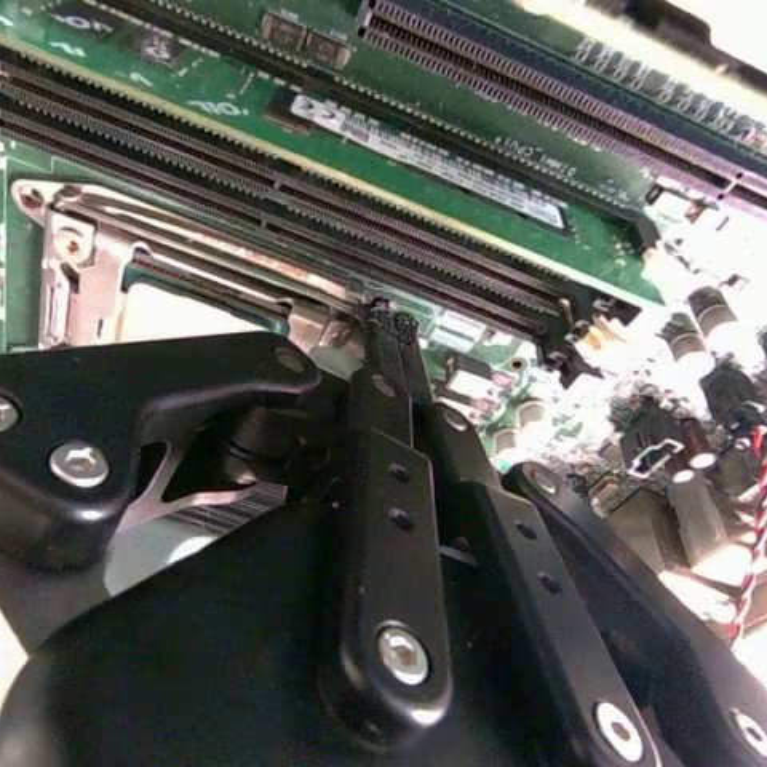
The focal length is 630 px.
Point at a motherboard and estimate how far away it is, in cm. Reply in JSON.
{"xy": [596, 200], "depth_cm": 12.8}
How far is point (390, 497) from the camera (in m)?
0.085
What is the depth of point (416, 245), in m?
0.139
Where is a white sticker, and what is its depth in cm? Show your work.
Location: (358, 128)
Edges: (294, 102), (561, 215)
Apparent span = sqrt((561 - 294)^2 + (215 - 102)^2) = 290 px
Real span: about 5.3 cm
Distance from the camera = focal length * real span / apparent span = 630 * 5.3 / 290 = 11.5 cm
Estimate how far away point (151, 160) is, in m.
0.136
